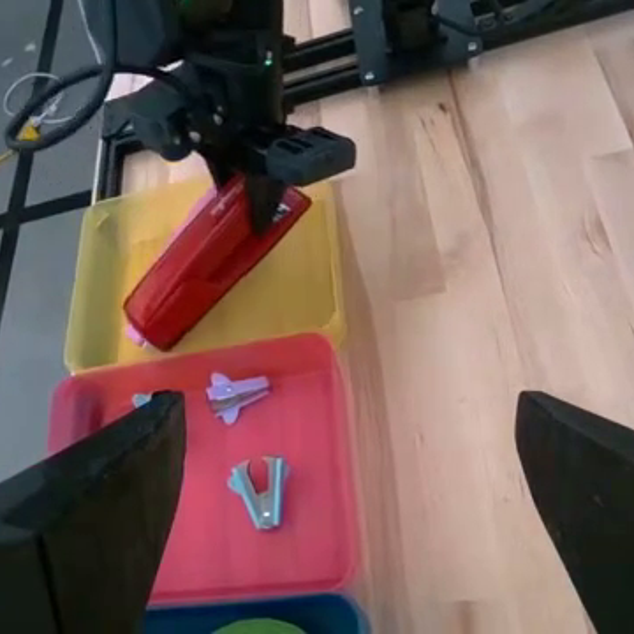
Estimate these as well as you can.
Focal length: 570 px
With respect to the gripper tips, the lateral displacement of the yellow bin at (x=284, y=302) is 3.2 cm to the left.
The depth at the yellow bin is 54.2 cm.
